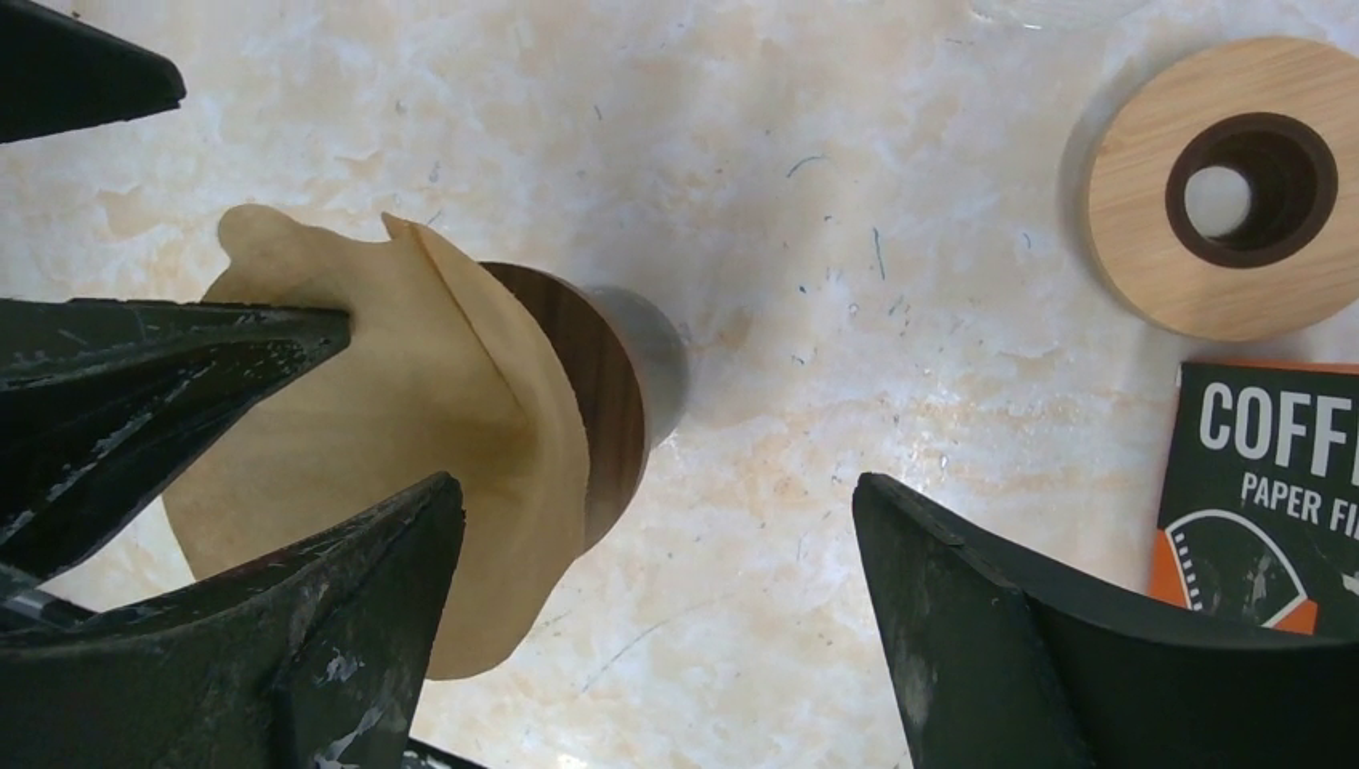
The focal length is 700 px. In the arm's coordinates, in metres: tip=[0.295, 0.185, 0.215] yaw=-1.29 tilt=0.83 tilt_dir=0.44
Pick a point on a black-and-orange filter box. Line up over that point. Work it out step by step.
Black-and-orange filter box: pixel (1266, 483)
Spot straight below the gripper: (733, 411)
Error right in the picture ≈ 0.202 m
Error up in the picture ≈ -0.017 m
Picture right, in the arm's axes = (cos(yaw), sin(yaw)) = (cos(-1.29), sin(-1.29)) = (0.277, -0.961)
Picture up, in the arm's axes = (-sin(yaw), cos(yaw)) = (0.961, 0.277)
Move = error right · picture right + error up · picture up = 0.202 · (0.277, -0.961) + (-0.017) · (0.961, 0.277) = (0.040, -0.199) m
Goal = tip + move = (0.295, 0.185) + (0.040, -0.199) = (0.335, -0.014) m
Length of the move = √(0.040² + (-0.199)²) = 0.203 m
Lined up already (within 0.02 m)? 0.203 ≥ 0.02, so no
